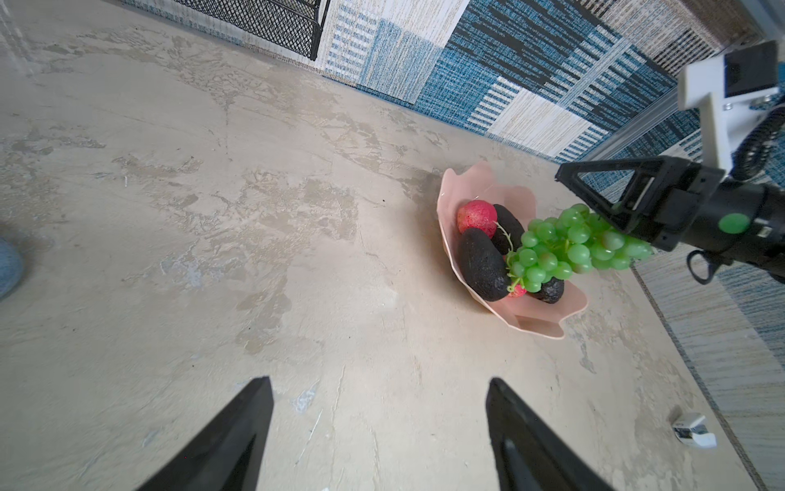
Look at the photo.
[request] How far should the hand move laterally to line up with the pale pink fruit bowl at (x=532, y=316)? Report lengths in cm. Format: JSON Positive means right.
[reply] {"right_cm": 21.8}
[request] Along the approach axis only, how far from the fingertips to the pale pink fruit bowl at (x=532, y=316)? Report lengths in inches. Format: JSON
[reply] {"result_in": 9.1}
